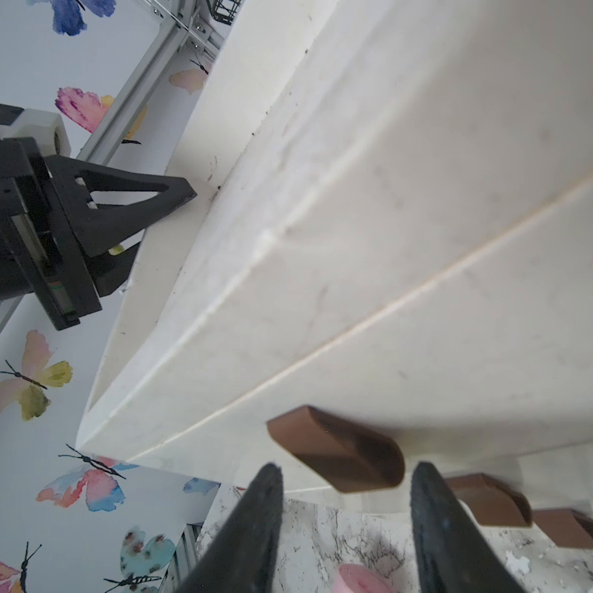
The object referred to as the top handle is roughly 1.6 inches long.
